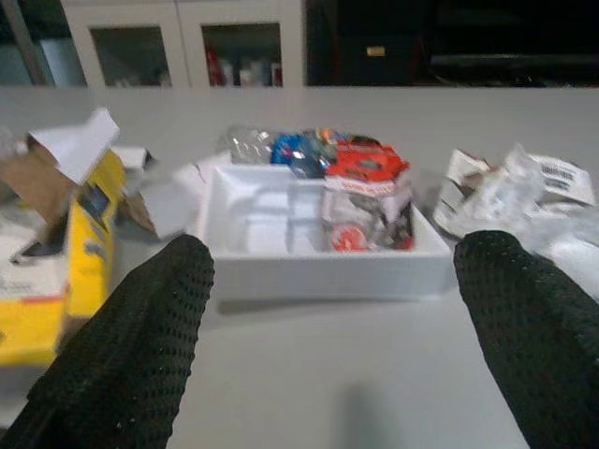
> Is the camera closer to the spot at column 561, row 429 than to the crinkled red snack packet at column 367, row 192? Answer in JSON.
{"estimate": true}
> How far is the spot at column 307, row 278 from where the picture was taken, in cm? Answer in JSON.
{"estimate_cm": 21.3}
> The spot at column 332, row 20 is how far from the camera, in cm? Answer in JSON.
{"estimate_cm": 104.5}
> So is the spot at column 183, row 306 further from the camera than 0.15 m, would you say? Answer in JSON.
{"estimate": false}
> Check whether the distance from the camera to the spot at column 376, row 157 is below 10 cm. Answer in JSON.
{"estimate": false}
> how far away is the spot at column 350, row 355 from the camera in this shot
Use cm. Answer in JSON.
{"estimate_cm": 19.9}
